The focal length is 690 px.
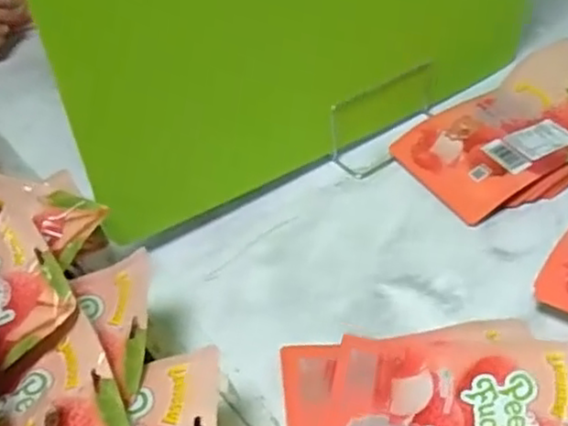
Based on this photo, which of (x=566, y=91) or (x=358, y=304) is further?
(x=566, y=91)

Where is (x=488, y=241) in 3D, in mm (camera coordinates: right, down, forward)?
(214, 30, 712)

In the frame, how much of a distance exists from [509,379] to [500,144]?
299 millimetres

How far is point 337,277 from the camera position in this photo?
70.4 centimetres

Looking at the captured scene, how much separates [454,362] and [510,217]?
20.6 centimetres

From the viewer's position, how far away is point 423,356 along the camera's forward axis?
61.1cm

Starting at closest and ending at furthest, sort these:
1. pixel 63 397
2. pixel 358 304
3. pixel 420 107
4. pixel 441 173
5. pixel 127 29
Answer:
pixel 63 397
pixel 127 29
pixel 358 304
pixel 441 173
pixel 420 107

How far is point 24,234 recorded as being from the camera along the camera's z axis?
0.60 m

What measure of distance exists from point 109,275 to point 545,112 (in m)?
0.52

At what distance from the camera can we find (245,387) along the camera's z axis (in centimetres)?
61.7

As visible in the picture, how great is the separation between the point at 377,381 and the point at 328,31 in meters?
0.37

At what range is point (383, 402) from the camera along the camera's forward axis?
57.9 centimetres

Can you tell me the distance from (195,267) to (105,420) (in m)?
0.27

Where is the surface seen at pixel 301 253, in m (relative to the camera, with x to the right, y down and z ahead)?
(0.020, 0.043, 0.737)

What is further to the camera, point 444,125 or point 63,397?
point 444,125

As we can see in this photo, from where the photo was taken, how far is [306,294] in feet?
2.26

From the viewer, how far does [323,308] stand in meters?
0.67

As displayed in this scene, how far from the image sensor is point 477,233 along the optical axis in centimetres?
72.3

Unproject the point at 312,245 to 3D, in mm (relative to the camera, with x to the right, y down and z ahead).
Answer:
(32, 35, 744)

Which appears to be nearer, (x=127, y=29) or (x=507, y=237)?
(x=127, y=29)

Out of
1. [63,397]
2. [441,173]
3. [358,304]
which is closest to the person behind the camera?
[63,397]

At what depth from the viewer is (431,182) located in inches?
30.29

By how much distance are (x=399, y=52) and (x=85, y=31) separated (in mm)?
372
